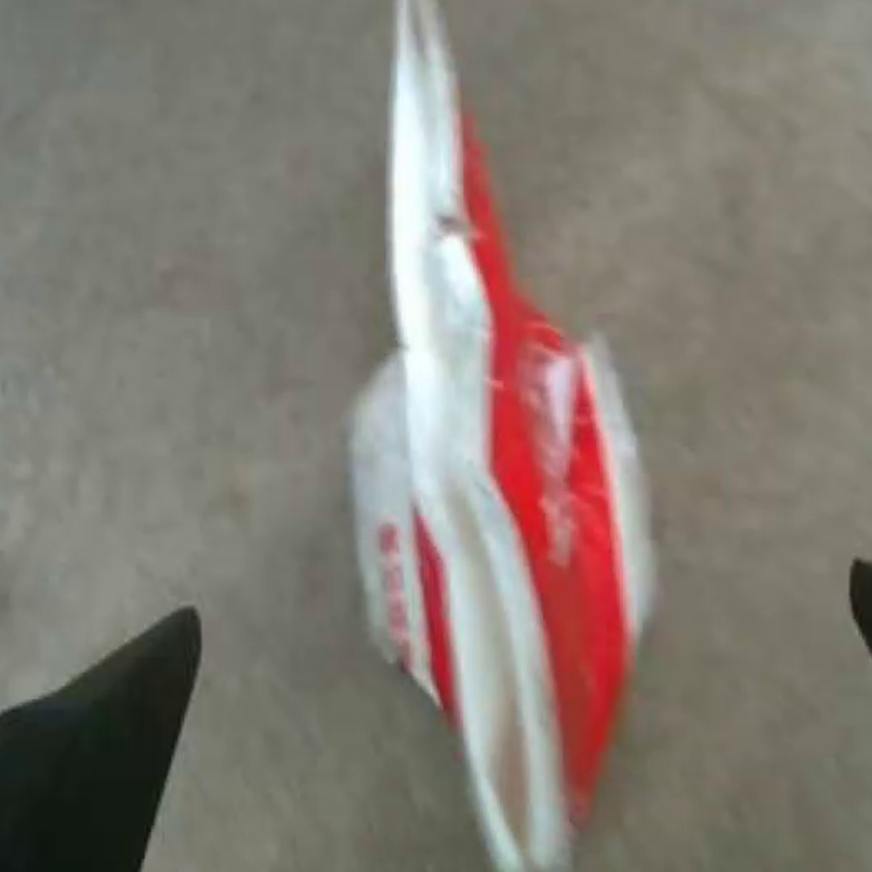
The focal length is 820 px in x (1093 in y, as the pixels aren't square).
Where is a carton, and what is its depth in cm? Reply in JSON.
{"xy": [505, 543], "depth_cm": 16.9}
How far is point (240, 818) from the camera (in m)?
0.214
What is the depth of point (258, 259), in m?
0.266
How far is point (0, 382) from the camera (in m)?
0.253
